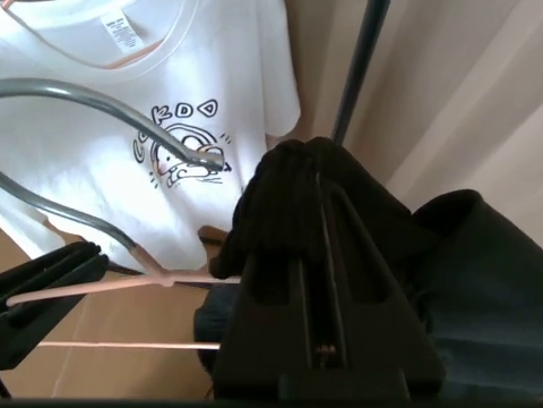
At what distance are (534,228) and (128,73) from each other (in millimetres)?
1208

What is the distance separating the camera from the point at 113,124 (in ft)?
1.628

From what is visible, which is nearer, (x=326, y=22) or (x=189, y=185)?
(x=326, y=22)

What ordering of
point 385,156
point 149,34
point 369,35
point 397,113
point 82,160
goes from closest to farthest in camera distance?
point 369,35
point 149,34
point 82,160
point 397,113
point 385,156

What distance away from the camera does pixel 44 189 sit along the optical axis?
1.590 ft

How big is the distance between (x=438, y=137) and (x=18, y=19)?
2.538ft

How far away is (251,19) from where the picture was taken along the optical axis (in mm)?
513

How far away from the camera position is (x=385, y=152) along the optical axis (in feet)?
2.943

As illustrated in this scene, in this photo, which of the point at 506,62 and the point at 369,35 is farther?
the point at 506,62

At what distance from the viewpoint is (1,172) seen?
16.78 inches

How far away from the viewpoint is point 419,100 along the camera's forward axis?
712 mm

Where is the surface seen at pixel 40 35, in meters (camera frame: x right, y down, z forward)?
(-0.231, -0.168, 0.368)

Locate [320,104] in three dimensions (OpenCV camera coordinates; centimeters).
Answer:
(9.9, -19.8, 73.7)

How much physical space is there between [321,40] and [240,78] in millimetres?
148

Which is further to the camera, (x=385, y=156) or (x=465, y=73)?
(x=385, y=156)

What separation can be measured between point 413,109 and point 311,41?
10.58 inches

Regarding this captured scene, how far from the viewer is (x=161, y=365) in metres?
1.200

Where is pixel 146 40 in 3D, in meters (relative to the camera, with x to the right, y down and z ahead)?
(-0.150, -0.197, 0.443)

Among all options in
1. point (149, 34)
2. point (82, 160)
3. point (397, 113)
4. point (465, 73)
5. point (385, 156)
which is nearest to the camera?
point (149, 34)

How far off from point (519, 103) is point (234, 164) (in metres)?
0.545

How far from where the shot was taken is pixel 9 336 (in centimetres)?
19.5

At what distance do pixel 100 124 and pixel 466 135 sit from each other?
28.74 inches

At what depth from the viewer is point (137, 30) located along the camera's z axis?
0.428 m
